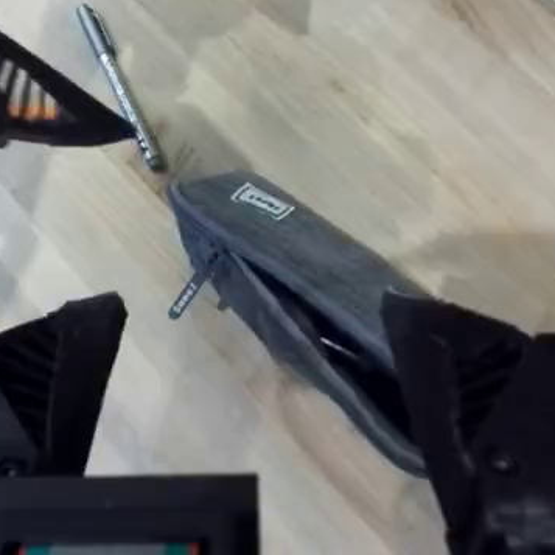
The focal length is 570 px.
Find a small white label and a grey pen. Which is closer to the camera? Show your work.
Small white label: pixel (251, 196), depth ≈ 36.0 cm
Grey pen: pixel (103, 47), depth ≈ 43.2 cm
Compare the depths: 36.0 < 43.2
Closer to the camera: small white label
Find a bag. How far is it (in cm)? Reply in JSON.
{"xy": [302, 282], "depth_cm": 29.7}
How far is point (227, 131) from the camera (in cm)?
41.0
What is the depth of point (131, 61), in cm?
43.2
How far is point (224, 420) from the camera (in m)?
0.413
